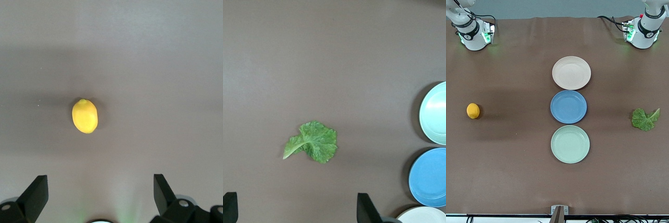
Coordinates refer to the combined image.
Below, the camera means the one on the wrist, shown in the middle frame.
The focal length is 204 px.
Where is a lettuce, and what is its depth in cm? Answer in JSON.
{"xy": [312, 142], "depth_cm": 60.6}
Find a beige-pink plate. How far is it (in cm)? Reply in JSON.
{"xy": [426, 221], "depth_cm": 67.9}
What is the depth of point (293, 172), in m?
0.635
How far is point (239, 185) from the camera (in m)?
0.628
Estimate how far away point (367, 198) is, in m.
0.140
